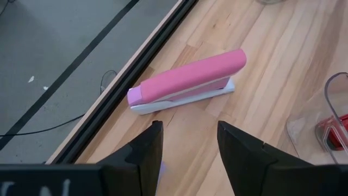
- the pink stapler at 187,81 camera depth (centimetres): 23.2
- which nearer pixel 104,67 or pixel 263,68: pixel 263,68
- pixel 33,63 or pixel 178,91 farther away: pixel 33,63
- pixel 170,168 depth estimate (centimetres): 25.3
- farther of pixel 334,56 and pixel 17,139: pixel 17,139
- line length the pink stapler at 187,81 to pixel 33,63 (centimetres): 174.4
